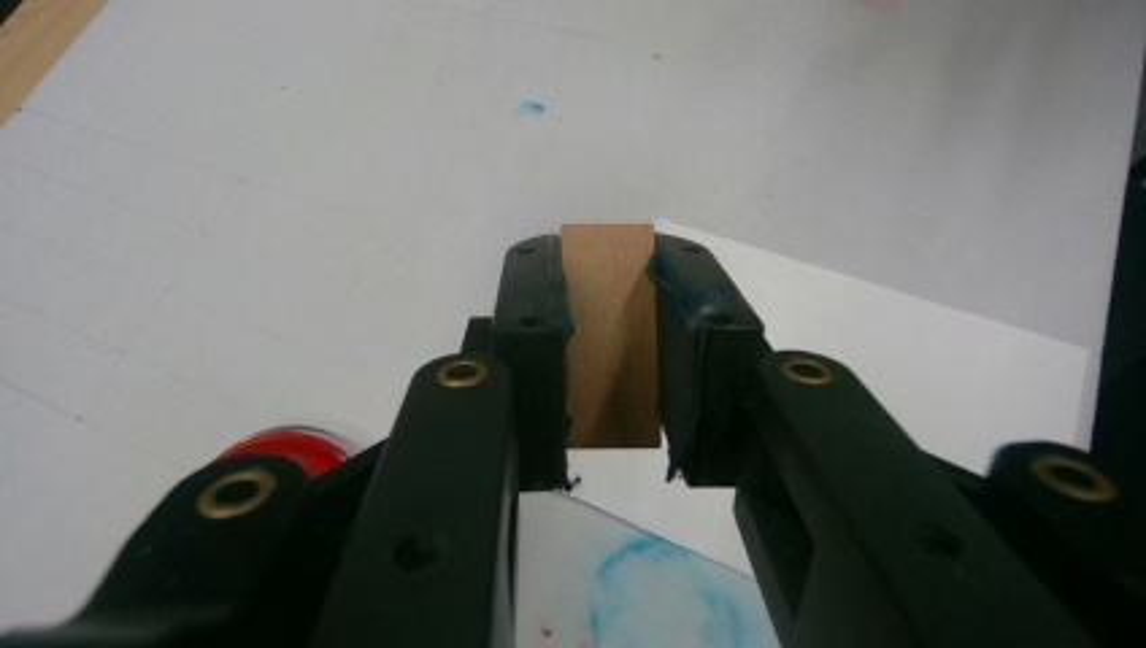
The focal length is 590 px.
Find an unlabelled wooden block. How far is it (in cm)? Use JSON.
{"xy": [609, 330], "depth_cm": 10.1}
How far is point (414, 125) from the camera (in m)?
0.266
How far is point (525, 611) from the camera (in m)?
0.187
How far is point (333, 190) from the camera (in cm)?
25.9
